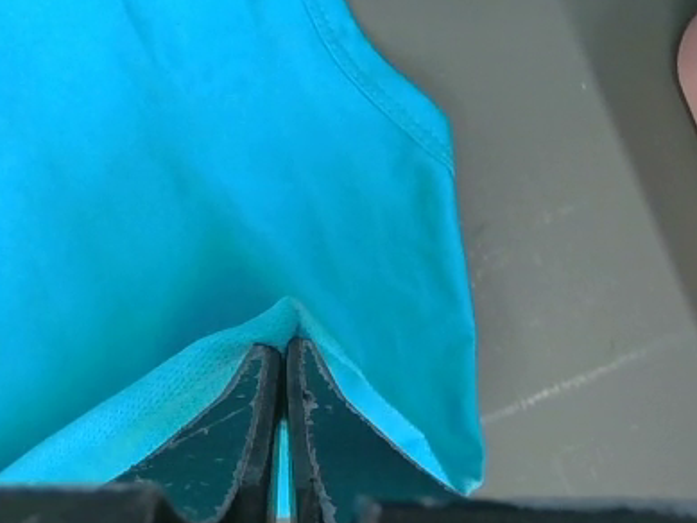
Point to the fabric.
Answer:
(52, 92)
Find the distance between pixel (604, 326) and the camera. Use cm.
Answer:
26.1cm
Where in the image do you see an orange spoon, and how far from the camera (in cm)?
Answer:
This image doesn't seem to have an orange spoon in it.
